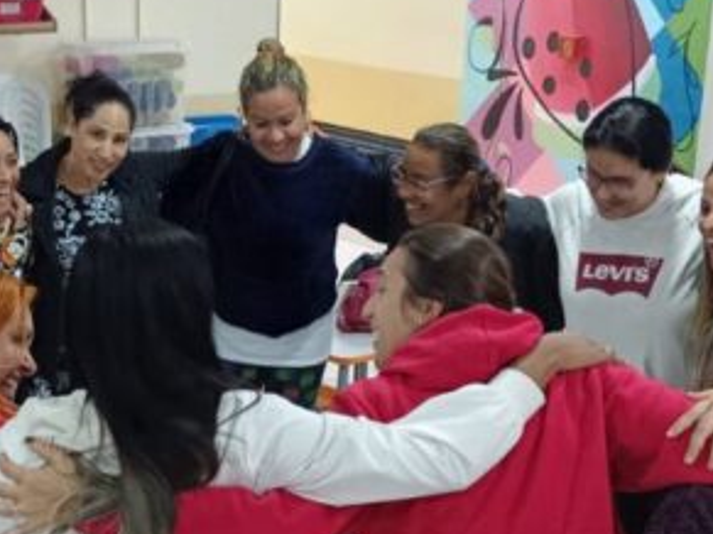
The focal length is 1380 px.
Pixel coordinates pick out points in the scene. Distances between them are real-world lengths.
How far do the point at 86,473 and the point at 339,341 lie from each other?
283cm

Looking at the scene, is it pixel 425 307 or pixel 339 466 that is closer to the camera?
pixel 339 466

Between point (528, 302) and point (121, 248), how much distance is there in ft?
6.15

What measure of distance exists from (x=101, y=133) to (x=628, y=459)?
1.96m

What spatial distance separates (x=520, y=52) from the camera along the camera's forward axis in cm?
744

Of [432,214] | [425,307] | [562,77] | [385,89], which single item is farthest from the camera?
[385,89]

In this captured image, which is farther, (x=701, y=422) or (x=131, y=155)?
(x=131, y=155)

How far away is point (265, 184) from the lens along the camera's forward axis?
3554 mm

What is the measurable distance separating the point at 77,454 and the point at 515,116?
6150mm

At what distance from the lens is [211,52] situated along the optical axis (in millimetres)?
5913

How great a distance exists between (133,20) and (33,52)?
480 millimetres

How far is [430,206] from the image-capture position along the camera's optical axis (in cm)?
320

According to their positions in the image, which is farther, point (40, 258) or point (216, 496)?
point (40, 258)

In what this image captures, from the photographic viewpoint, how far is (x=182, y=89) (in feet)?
18.8

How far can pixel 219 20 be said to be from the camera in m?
5.90

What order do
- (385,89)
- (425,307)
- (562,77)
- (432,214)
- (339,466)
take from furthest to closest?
(385,89), (562,77), (432,214), (425,307), (339,466)

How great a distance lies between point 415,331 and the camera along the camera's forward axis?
1.88m

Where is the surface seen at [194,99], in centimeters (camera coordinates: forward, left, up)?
(592, 70, 72)

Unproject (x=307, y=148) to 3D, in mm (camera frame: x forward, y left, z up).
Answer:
(3621, 130, 309)

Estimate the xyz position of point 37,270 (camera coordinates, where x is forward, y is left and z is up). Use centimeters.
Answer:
(331, 78, -1)

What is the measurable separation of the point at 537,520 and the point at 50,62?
417 cm

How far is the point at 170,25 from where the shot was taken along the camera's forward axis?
228 inches

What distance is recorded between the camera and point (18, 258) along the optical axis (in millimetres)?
3278
